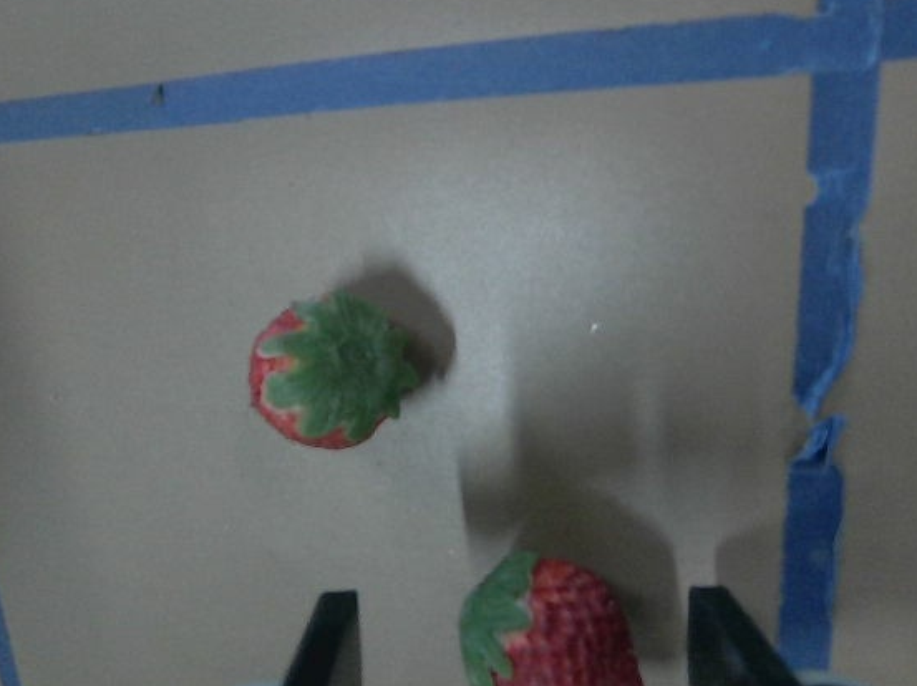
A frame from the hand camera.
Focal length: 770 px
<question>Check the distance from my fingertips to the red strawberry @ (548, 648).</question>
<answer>13 millimeters.</answer>
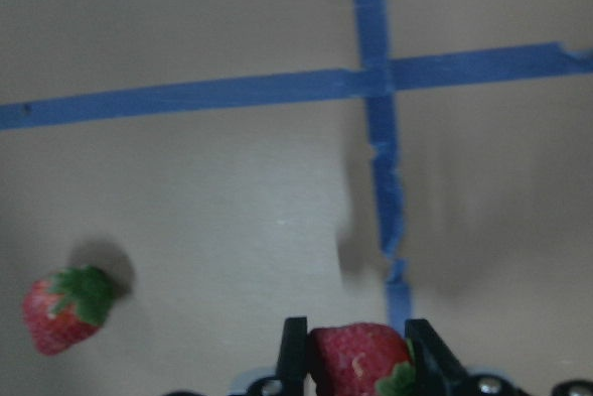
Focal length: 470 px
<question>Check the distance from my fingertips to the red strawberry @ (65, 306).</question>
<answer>114 millimeters.</answer>
